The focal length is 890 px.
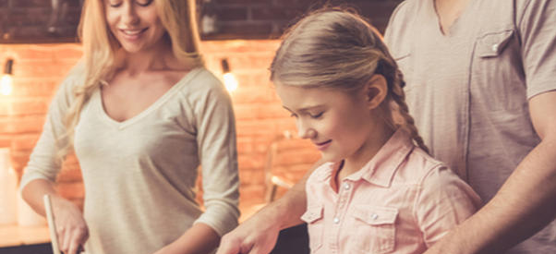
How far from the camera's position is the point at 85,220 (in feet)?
7.69

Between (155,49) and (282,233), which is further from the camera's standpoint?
(282,233)

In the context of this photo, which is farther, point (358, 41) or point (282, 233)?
point (282, 233)

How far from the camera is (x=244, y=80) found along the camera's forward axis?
4472 mm

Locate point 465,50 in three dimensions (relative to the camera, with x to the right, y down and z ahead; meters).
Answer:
(0.32, -0.13, 1.54)

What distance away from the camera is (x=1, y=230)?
383 centimetres

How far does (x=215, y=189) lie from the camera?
2313mm

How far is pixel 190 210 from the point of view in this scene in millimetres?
2388

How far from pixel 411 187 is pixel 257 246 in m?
0.29

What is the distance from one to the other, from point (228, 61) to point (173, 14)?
6.79 ft

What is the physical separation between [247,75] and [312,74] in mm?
3039

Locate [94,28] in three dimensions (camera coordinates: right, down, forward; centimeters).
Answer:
(-51, -27, 246)

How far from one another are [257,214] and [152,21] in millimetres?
882

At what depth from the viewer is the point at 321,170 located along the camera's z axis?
5.49 ft

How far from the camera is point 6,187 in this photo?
12.8 ft

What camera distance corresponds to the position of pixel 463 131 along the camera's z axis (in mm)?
1573

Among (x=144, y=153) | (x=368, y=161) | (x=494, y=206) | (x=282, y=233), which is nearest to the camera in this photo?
(x=494, y=206)

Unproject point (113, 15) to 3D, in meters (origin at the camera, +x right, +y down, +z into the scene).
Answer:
(-0.44, -0.30, 2.36)

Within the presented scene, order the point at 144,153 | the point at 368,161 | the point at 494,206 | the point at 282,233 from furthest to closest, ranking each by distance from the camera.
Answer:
the point at 282,233 → the point at 144,153 → the point at 368,161 → the point at 494,206

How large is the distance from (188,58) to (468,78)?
107 centimetres

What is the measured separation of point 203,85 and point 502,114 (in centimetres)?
104

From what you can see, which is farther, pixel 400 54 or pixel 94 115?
pixel 94 115

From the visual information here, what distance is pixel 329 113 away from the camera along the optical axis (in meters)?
1.45
